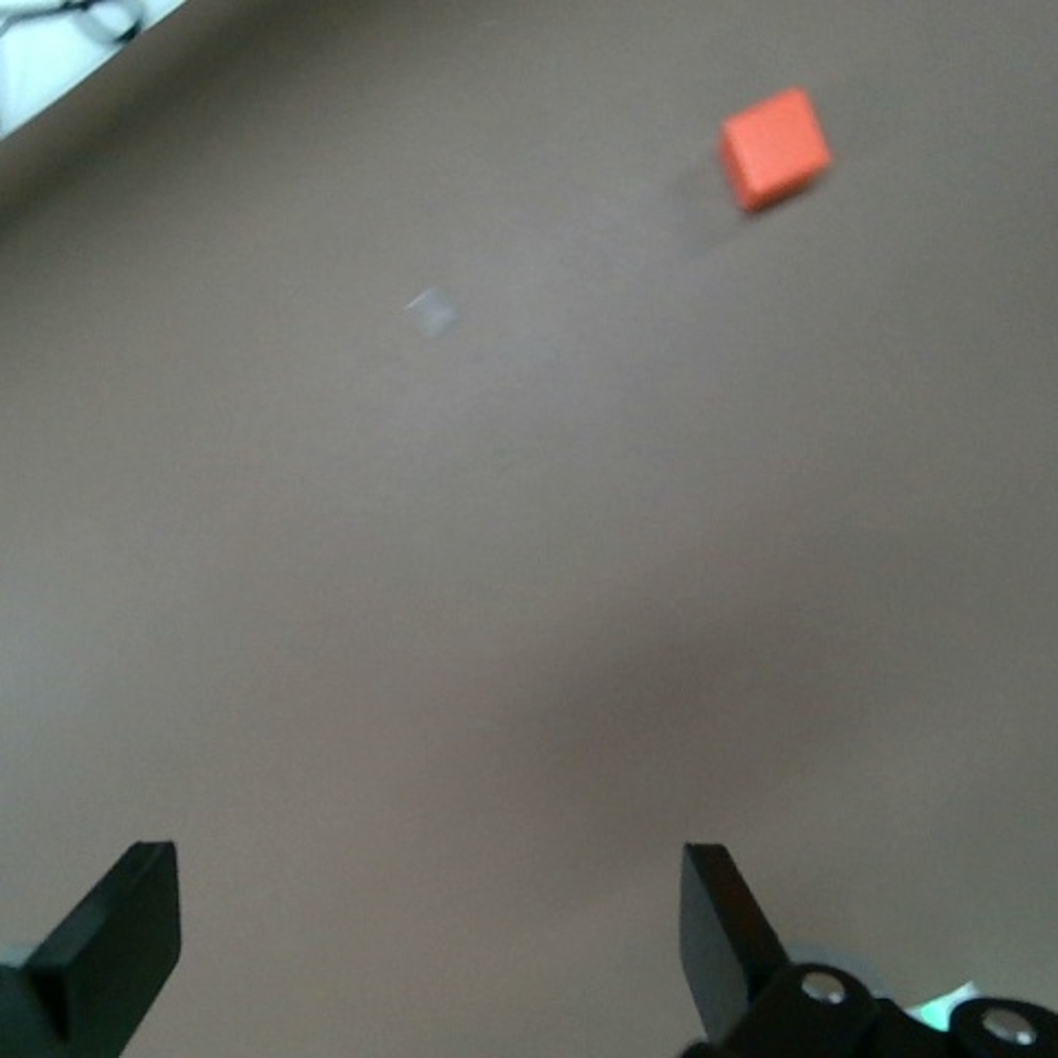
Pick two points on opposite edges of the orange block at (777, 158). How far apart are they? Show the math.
True span ≈ 5.9 cm
Endpoints: (753, 107), (794, 193)
Apparent span = √((794 - 753)² + (193 - 107)²) = 95 px
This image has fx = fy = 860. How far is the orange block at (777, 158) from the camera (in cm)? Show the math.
Distance = focal length · true span / apparent span = 860 · 5.9 / 95 = 53.4 cm
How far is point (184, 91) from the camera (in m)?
0.613
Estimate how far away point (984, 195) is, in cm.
55.7
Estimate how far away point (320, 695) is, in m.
0.676
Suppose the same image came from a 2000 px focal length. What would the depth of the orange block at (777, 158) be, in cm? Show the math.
Distance = focal length · true span / apparent span = 2000 · 5.9 / 95 = 124.2 cm
